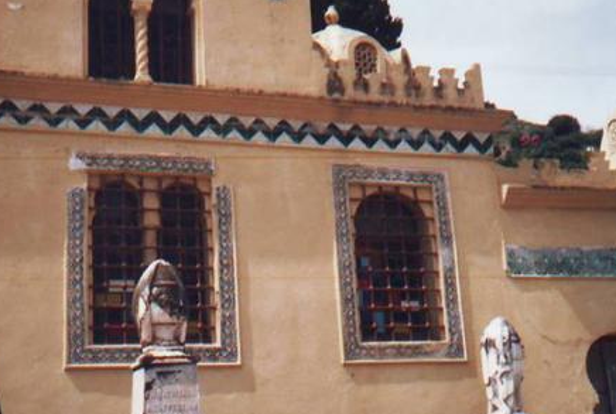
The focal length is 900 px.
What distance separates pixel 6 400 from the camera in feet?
29.8

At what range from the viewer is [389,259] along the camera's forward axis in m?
11.4

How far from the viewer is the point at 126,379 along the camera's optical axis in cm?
958

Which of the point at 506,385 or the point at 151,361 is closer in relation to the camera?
the point at 151,361

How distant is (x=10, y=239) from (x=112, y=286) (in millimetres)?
1248

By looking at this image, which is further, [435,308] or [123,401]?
[435,308]

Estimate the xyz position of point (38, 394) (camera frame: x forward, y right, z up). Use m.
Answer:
(9.21, -2.83, -1.98)

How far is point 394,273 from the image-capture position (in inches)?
447

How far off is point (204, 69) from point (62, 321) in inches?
139

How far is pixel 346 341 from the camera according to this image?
34.8ft

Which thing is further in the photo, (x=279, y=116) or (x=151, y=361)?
(x=279, y=116)

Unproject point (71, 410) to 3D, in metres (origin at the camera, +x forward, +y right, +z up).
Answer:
(9.31, -2.51, -2.16)

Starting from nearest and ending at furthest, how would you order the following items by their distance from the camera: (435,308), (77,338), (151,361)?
(151,361) → (77,338) → (435,308)

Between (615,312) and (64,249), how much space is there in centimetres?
709

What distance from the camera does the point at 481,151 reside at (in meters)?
11.9

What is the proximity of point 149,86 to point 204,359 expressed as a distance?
126 inches

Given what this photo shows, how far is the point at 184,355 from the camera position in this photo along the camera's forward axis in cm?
686

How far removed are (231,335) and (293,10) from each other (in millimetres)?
4257

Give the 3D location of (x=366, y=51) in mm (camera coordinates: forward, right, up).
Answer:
(13185, 843, 2260)

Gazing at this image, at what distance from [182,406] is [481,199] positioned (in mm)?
6167

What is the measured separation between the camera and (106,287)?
9.94 meters

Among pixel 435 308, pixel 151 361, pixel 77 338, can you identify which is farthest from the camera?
pixel 435 308

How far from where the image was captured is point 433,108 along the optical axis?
38.6 feet
